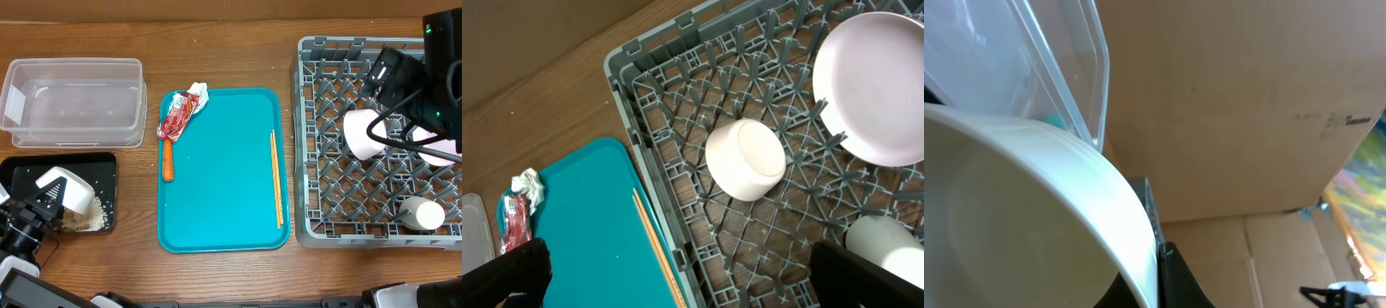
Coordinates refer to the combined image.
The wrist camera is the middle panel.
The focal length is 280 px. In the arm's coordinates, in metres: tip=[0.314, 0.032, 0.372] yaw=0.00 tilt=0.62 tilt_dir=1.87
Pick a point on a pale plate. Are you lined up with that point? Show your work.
Pale plate: pixel (883, 85)
Going straight down, the gripper lands at: (729, 210)
Gap right in the image ~ 0.192 m
Gap up in the image ~ 0.152 m
Image right, in the arm's axes = (cos(yaw), sin(yaw)) = (cos(0.00), sin(0.00)) = (1.000, 0.000)
Image up, in the arm's axes = (-sin(yaw), cos(yaw)) = (0.000, 1.000)
Move = gap right * image right + gap up * image up = 0.192 * (1.000, 0.000) + 0.152 * (0.000, 1.000) = (0.192, 0.152) m
Goal = tip + move = (0.314, 0.032) + (0.192, 0.152) = (0.506, 0.184) m
Length of the move = sqrt(0.192**2 + 0.152**2) = 0.245 m
Lined up (within 0.02 m)? 0.245 >= 0.02, so no
